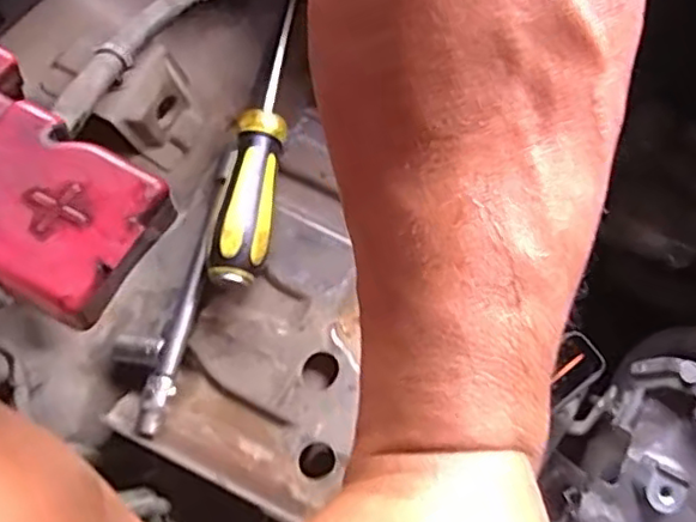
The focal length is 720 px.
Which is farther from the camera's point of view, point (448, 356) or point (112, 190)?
point (112, 190)

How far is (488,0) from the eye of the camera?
17.1cm

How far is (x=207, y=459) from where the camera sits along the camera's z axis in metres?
0.41

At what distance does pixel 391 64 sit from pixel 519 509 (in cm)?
12.0

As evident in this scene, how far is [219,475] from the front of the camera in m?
0.41

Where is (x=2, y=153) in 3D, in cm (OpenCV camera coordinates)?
(-9.8, -3.2, 22.4)

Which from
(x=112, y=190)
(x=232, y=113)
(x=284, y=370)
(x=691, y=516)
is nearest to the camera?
(x=112, y=190)

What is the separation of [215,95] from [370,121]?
11.04 inches

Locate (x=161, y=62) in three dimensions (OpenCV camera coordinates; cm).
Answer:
(-9.8, -10.8, 40.4)

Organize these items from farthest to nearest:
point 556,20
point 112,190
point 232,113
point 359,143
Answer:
point 232,113 → point 112,190 → point 359,143 → point 556,20

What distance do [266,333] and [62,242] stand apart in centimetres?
21.8

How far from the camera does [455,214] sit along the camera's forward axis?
18.2 centimetres

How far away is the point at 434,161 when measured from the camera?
18.3 centimetres

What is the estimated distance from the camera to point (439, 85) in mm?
178

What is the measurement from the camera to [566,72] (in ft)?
0.59

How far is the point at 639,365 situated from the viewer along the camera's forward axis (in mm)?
356

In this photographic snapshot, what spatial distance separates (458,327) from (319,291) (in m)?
0.25

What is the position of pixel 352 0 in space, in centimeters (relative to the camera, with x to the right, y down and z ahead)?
(0.2, -7.0, 19.0)

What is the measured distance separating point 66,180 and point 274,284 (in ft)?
0.72

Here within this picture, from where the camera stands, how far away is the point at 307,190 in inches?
17.66

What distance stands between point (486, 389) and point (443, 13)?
9.5 centimetres

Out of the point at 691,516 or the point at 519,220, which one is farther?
the point at 691,516

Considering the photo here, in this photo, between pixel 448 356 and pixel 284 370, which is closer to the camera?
pixel 448 356
